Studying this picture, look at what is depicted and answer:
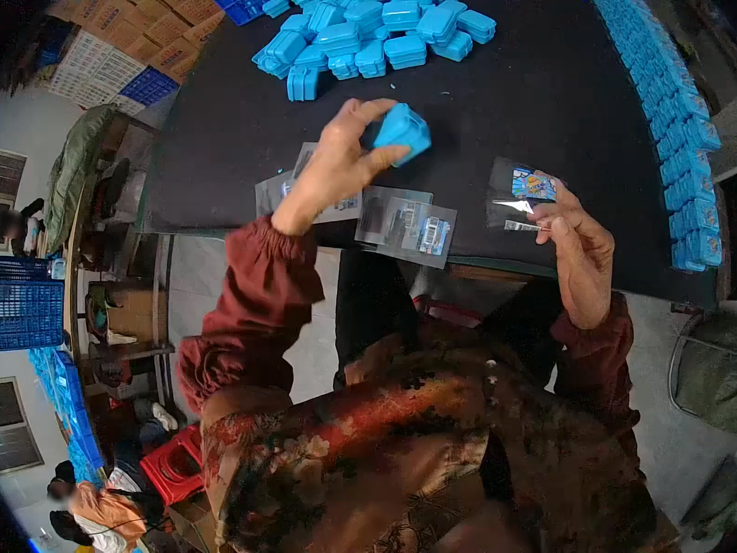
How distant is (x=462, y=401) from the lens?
22.2 cm

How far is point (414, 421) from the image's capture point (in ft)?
0.691

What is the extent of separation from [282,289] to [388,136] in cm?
17.3

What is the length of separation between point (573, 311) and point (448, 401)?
150 millimetres

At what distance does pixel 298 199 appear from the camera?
23.2 cm

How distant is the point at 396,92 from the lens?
346 mm

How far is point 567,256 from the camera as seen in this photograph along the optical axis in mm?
192

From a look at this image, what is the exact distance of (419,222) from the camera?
1.074 ft

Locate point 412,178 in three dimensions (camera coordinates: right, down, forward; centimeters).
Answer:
(5.3, -12.2, 33.5)

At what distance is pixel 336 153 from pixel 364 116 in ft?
0.147

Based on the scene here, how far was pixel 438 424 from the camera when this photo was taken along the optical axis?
205mm

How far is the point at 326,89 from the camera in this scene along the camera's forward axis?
0.381 meters

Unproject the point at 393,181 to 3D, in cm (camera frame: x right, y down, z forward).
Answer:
(3.1, -12.0, 34.0)

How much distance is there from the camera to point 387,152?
0.245 metres

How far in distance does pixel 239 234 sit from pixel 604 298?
0.343 m

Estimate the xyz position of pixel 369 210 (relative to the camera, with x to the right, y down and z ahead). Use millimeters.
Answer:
(1, -82, 345)

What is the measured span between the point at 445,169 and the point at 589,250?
20.0 cm
